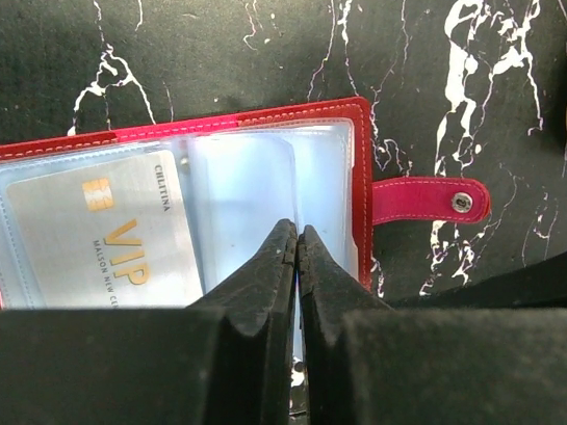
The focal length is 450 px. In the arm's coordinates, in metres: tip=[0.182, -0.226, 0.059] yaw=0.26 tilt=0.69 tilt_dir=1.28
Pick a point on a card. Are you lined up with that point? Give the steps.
Card: pixel (101, 221)
Where the gripper would land if lowered vertically: (262, 201)
Error right in the image ≈ -0.059 m
Error up in the image ≈ 0.000 m
Image right, in the arm's axes = (cos(yaw), sin(yaw)) = (cos(0.26), sin(0.26)) = (0.966, 0.257)
Image up, in the arm's axes = (-sin(yaw), cos(yaw)) = (-0.257, 0.966)
Move = error right × image right + error up × image up = -0.059 × (0.966, 0.257) + 0.000 × (-0.257, 0.966) = (-0.057, -0.015) m
Goal = tip + move = (0.182, -0.226) + (-0.057, -0.015) = (0.125, -0.241) m
Length of the move = √((-0.057)² + (-0.015)²) = 0.059 m
Lined up (within 0.02 m)? 0.059 ≥ 0.02, so no
